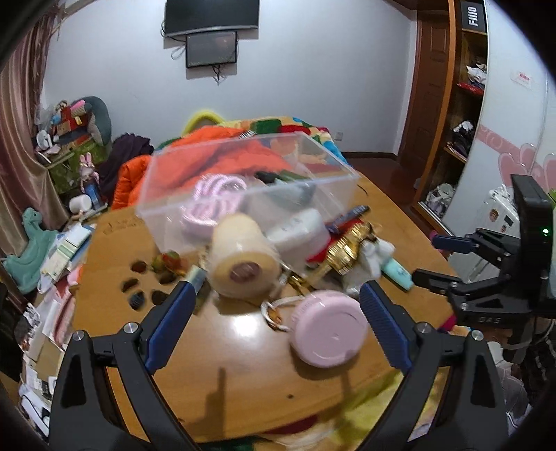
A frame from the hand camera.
Q: Between pixel (220, 91) and pixel (165, 279), which is further from where the shot was taken? Return JSON.
A: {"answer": "pixel (220, 91)"}
Q: How far back is pixel (281, 58) relative to pixel (221, 234), as seen by the camera (m)? Return JSON.
A: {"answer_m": 1.2}
Q: Distance of pixel (208, 116) from the lens (m)? Return JSON.
A: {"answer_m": 1.6}
Q: Find the depth of pixel (354, 142). Measure in m. Return JSON.
A: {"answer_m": 2.1}
Q: What's the distance to pixel (360, 132) from the camera position (m)? Return JSON.
A: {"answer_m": 2.1}
Q: In the actual world, pixel (221, 234) is how far from pixel (360, 132) (m)? Return JSON.
A: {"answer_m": 2.3}
